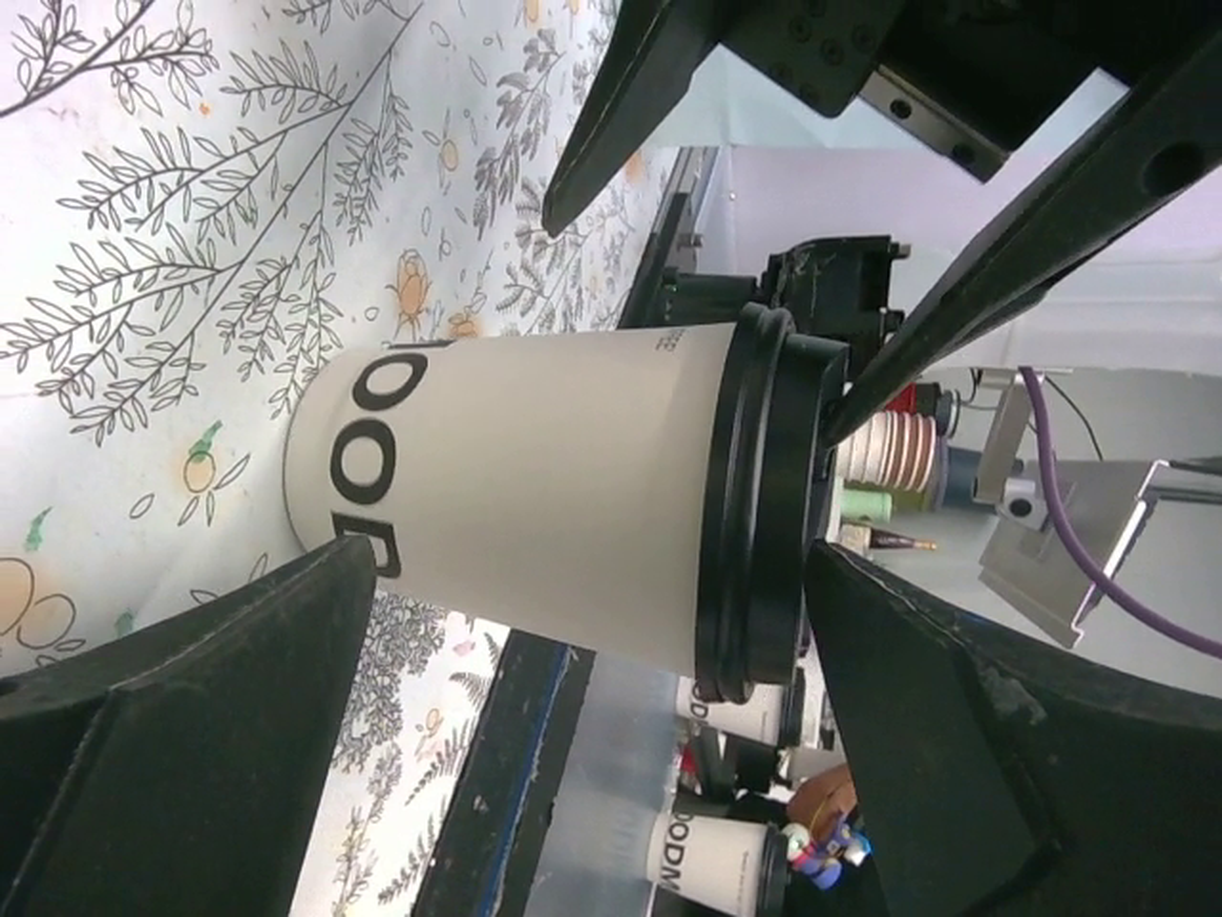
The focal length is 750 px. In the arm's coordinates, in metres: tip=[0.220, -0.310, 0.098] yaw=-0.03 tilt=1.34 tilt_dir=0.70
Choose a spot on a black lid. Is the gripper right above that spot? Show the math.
Black lid: pixel (783, 373)
Where the gripper would land: (589, 555)
Error right in the image ≈ 0.009 m
Error up in the image ≈ 0.036 m
Image right, in the arm's axes = (cos(yaw), sin(yaw)) = (cos(-0.03), sin(-0.03)) = (1.000, -0.030)
Image up, in the arm's axes = (-sin(yaw), cos(yaw)) = (0.030, 1.000)
Move = error right × image right + error up × image up = 0.009 × (1.000, -0.030) + 0.036 × (0.030, 1.000) = (0.010, 0.036) m
Goal = tip + move = (0.220, -0.310) + (0.010, 0.036) = (0.230, -0.274) m
Length of the move = √(0.010² + 0.036²) = 0.037 m
Lined up (within 0.02 m)? 0.037 ≥ 0.02, so no
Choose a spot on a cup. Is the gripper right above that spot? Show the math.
Cup: pixel (600, 488)
Where the gripper would land: (589, 555)
Error right in the image ≈ -0.001 m
Error up in the image ≈ 0.014 m
Image right, in the arm's axes = (cos(yaw), sin(yaw)) = (cos(-0.03), sin(-0.03)) = (1.000, -0.030)
Image up, in the arm's axes = (-sin(yaw), cos(yaw)) = (0.030, 1.000)
Move = error right × image right + error up × image up = -0.001 × (1.000, -0.030) + 0.014 × (0.030, 1.000) = (-0.001, 0.014) m
Goal = tip + move = (0.220, -0.310) + (-0.001, 0.014) = (0.219, -0.296) m
Length of the move = √((-0.001)² + 0.014²) = 0.014 m
Lined up (within 0.02 m)? 0.014 < 0.02, so yes
